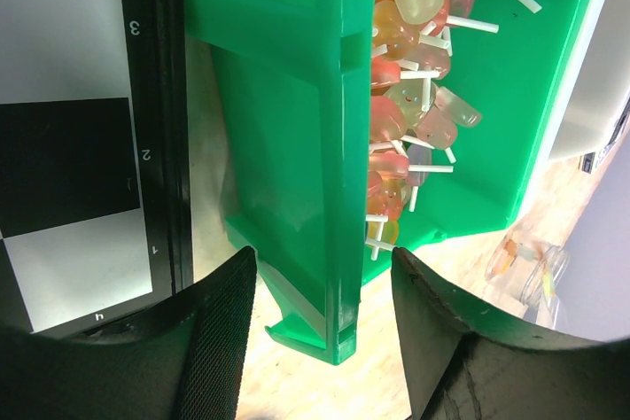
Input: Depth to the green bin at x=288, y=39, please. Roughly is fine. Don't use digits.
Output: eight centimetres
